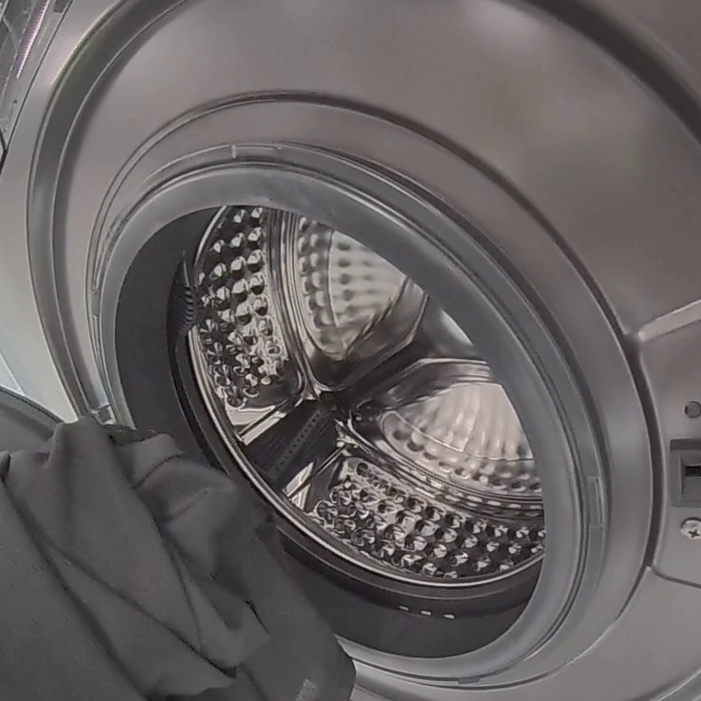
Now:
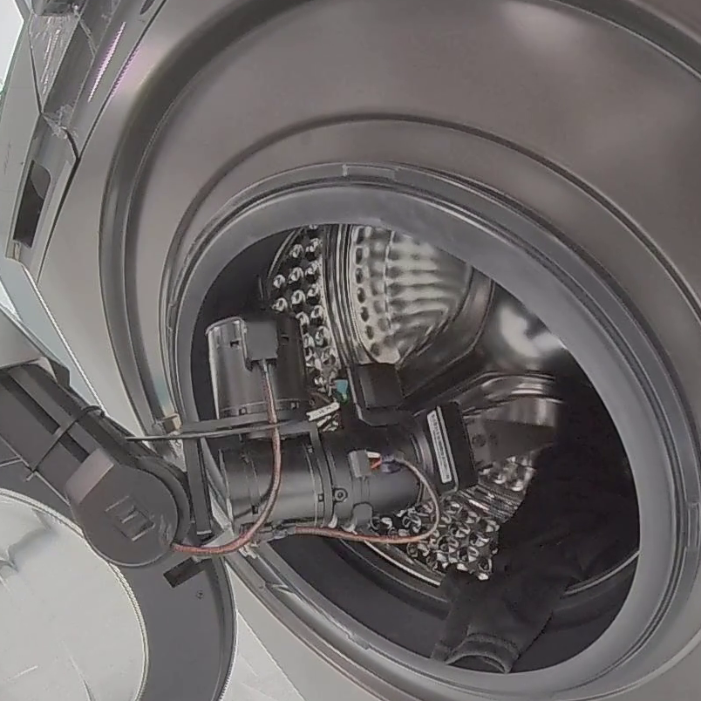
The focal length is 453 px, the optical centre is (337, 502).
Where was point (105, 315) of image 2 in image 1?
[37, 305]
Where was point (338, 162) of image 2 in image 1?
[229, 144]
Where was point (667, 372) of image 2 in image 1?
[555, 339]
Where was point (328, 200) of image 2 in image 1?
[221, 183]
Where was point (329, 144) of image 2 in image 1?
[223, 127]
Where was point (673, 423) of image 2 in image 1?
[565, 392]
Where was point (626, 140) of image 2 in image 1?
[497, 100]
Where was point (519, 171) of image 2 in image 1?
[396, 141]
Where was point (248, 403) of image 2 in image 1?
moved
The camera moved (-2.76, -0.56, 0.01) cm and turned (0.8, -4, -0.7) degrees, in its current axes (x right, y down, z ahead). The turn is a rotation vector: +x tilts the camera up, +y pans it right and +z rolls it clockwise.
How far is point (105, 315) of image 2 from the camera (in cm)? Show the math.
In image 1: (37, 305)
Lens distortion: too large to triangulate
Depth by eye ≈ 29.9 cm
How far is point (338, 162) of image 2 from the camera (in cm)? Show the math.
In image 1: (229, 144)
Lens distortion: too large to triangulate
Depth by eye ≈ 13.9 cm
